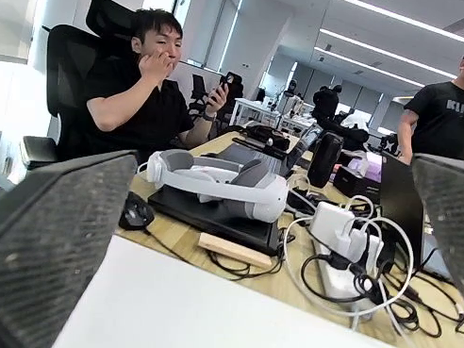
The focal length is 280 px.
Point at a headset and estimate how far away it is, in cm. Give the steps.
Location: (252, 192)
Edges: (147, 170), (286, 195)
Size in the image = √((286 − 147)² + (195 − 170)²) = 141 px
Real size ≈ 28.6 cm
Distance from the camera = focal length × real size ÷ size in the image = 280 × 28.6 ÷ 141 = 56.8 cm
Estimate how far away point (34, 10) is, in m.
1.17
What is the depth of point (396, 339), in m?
0.44
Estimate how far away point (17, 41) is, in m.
1.17
